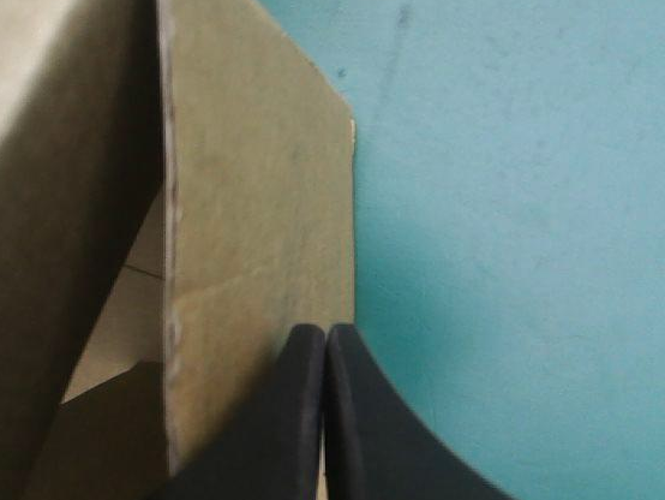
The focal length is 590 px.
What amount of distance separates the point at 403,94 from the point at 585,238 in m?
0.10

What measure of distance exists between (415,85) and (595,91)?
0.07 metres

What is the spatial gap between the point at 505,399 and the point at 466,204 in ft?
0.27

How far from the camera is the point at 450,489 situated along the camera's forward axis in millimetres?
69

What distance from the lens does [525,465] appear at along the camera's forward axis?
251 mm

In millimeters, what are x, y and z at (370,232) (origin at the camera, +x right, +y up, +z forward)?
(16, 8, 258)

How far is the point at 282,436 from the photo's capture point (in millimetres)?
80

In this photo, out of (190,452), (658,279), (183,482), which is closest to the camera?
(183,482)

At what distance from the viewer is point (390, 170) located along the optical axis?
10.14 inches

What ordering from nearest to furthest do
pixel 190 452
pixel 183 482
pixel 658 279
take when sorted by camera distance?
pixel 183 482, pixel 190 452, pixel 658 279

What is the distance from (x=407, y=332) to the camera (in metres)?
0.26

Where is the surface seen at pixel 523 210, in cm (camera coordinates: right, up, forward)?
(8.1, 1.7, 25.2)

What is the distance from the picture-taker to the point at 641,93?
0.813ft

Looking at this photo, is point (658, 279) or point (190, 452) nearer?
point (190, 452)

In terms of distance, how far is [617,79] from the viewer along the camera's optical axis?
0.25 m

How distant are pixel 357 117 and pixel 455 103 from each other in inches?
1.68

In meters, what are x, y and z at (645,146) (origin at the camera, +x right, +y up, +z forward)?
(0.129, 0.043, 0.248)

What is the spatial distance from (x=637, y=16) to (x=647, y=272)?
4.20 inches

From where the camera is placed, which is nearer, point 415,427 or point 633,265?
point 415,427

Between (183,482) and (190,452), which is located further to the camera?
(190,452)

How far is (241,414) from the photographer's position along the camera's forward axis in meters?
0.09

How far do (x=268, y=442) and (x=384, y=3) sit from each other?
0.23 metres

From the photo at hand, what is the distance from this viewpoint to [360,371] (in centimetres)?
9.9
